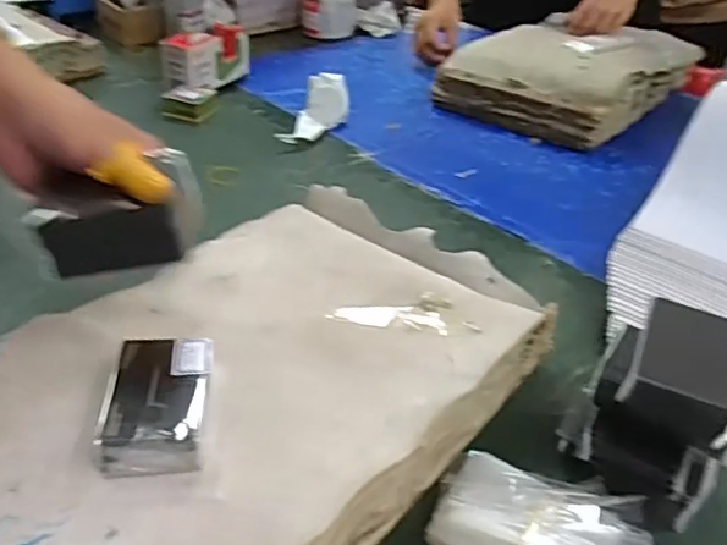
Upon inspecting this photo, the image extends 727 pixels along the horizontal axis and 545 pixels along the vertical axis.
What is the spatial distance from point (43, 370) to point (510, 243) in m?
0.481

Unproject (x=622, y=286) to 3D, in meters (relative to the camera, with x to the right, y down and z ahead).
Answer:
(0.230, 0.012, 0.621)

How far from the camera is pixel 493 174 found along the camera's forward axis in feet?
2.819

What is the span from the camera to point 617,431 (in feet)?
1.452

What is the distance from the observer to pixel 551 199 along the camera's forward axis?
0.813m

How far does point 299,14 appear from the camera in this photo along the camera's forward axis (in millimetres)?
1286

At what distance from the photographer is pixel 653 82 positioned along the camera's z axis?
1.018 m

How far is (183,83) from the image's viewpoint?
0.976 metres

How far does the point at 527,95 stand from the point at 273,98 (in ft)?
1.203

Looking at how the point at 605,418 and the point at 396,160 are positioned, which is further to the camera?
the point at 396,160

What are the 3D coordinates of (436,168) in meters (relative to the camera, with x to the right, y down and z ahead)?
(0.092, -0.131, 0.864)

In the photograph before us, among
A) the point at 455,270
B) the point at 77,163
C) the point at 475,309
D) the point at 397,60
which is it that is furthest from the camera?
the point at 397,60

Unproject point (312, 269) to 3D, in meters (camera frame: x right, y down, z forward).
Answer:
(-0.041, -0.002, 0.540)

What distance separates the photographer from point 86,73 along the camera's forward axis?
103.3 cm

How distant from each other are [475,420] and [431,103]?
0.663m

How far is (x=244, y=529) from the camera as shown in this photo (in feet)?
1.141

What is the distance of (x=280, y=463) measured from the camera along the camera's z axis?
1.285ft

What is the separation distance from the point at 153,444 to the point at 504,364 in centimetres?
24.5

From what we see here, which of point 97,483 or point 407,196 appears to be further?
point 407,196

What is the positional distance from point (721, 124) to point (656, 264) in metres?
0.194

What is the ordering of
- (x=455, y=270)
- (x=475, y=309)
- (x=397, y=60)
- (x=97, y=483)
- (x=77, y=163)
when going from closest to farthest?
(x=97, y=483) < (x=77, y=163) < (x=475, y=309) < (x=455, y=270) < (x=397, y=60)

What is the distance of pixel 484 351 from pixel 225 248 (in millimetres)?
225

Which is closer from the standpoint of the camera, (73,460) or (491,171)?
(73,460)
